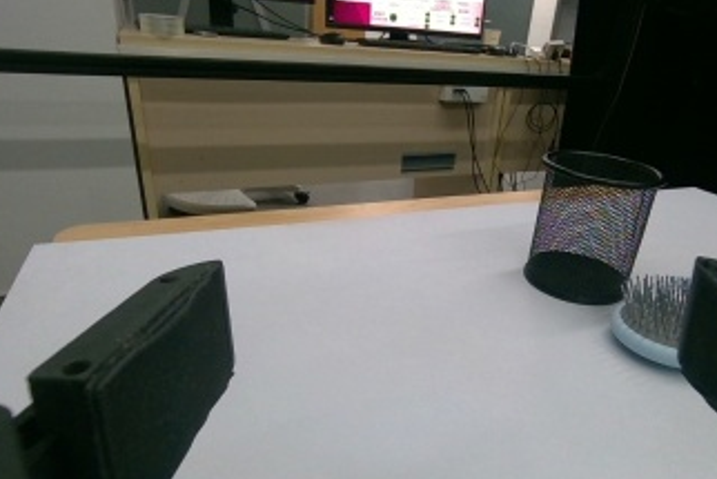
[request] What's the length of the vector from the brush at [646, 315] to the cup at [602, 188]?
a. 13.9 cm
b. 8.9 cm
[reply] b. 8.9 cm
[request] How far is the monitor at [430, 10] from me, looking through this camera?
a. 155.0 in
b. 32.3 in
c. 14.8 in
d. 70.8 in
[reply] d. 70.8 in
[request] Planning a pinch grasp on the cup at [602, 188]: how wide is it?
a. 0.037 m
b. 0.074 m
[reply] b. 0.074 m
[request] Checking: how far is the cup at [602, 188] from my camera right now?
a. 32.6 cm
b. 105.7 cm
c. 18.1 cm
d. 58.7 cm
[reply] a. 32.6 cm
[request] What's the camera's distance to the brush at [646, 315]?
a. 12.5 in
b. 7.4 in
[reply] a. 12.5 in
